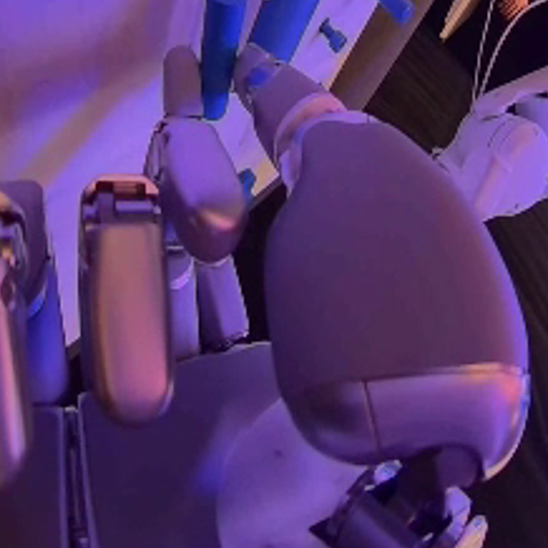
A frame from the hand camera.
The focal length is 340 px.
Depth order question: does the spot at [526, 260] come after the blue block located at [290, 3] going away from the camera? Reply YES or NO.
YES.
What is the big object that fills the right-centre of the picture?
It is part of a robot hand, apparently its thumb.
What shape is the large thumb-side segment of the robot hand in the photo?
It is a rounded, bulging oval shape.
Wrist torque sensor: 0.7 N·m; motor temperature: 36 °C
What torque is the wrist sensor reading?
0.7 N·m
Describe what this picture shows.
A close-up of a jointed robot hand under purple lighting, with its fingers near blue objects on a pale surface and a dark floor beyond.
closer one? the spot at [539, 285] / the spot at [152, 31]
spot at [152, 31]
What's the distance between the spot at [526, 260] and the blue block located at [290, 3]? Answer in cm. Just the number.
207.8
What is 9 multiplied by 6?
Nine multiplied by six is 54.
